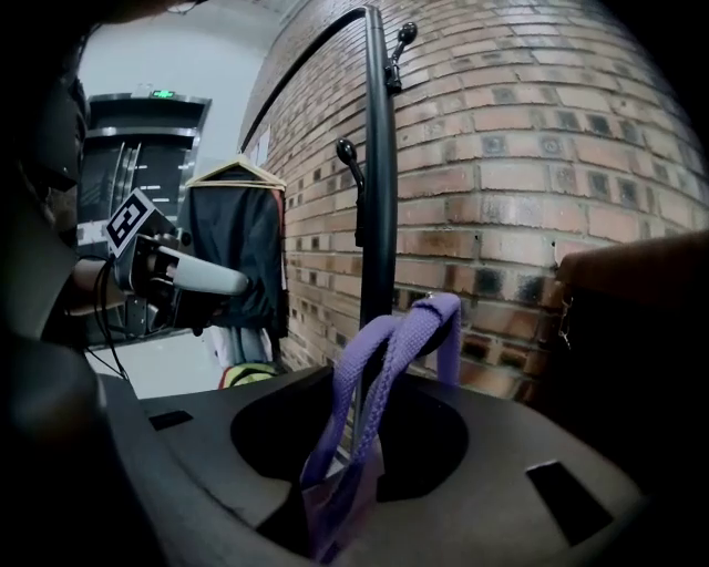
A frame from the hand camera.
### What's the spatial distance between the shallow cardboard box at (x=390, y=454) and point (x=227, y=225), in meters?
Shallow cardboard box not visible

